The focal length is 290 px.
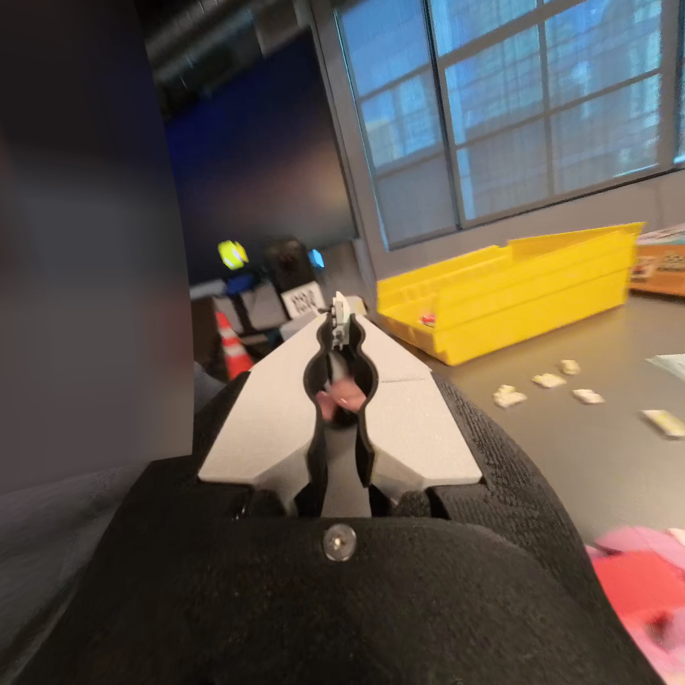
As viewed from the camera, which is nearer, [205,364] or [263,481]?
[263,481]

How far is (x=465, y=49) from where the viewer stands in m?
2.331

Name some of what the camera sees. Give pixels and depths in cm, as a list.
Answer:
- yellow bin (519, 296): 34.4 cm
- small white-and-grey brick assembly (340, 309): 14.0 cm

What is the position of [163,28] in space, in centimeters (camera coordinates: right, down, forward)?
(-135.0, -236.3, 216.5)

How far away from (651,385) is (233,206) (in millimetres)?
1933

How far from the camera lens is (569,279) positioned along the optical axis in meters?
0.353

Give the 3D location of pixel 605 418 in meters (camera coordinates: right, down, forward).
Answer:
(0.199, 0.057, 0.217)

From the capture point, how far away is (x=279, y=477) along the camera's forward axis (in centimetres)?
6.6

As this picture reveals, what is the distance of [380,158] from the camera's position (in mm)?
2772

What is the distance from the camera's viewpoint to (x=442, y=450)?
0.231 ft

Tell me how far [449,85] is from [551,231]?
151.4cm

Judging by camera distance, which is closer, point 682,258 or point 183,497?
point 183,497

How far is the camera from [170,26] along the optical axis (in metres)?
2.145

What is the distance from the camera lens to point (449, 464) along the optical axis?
0.220 feet

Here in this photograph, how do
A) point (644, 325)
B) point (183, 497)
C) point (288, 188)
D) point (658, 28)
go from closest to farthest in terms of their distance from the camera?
point (183, 497) → point (644, 325) → point (288, 188) → point (658, 28)

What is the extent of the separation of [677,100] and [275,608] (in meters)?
3.650

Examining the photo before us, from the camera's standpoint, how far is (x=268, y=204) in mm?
1657

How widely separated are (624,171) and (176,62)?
3760 mm
